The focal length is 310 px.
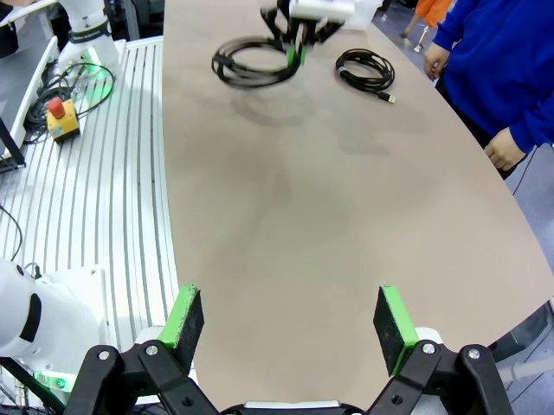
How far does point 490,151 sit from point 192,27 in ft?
2.754

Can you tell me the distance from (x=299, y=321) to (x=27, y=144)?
0.805 meters

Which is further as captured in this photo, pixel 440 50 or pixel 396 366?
pixel 440 50

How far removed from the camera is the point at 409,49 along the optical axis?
2623 millimetres

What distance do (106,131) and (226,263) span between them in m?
0.521

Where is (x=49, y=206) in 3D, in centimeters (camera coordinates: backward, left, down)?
(-54.2, 48.8, -2.1)

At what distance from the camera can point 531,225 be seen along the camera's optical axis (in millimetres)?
1608

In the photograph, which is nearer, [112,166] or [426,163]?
[426,163]

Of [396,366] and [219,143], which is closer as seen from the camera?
[396,366]

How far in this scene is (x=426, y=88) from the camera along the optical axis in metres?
0.625

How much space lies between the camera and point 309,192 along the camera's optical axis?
43.6 cm

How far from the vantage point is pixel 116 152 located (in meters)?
0.626

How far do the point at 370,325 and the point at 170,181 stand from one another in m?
0.328

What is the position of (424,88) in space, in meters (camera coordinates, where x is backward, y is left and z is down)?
(-0.625, -0.335, -0.293)

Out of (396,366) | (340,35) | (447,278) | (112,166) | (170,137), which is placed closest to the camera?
(396,366)

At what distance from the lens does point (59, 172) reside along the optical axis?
58.6 centimetres

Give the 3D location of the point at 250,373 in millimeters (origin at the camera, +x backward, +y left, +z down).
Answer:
(-308, 30, 170)

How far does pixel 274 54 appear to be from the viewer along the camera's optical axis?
62.0 cm

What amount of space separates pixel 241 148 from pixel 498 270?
0.448 m

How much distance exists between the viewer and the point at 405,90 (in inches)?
23.89

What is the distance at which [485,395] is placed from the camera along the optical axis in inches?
2.63

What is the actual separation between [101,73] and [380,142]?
799 millimetres

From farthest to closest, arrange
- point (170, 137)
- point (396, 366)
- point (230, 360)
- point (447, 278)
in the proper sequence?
point (170, 137)
point (447, 278)
point (230, 360)
point (396, 366)
